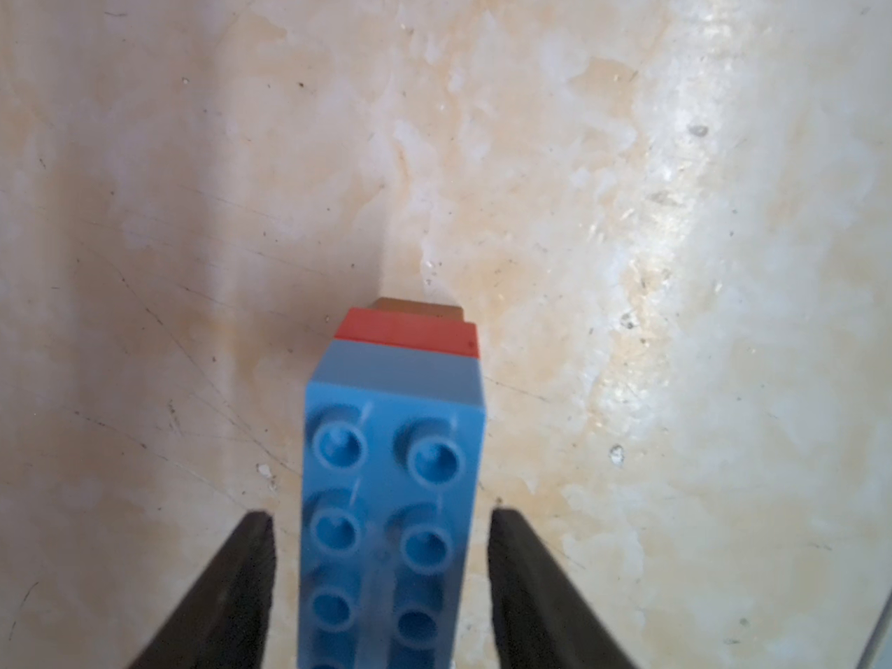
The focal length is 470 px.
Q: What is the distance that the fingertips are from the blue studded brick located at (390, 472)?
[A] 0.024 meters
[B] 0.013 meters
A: [A]
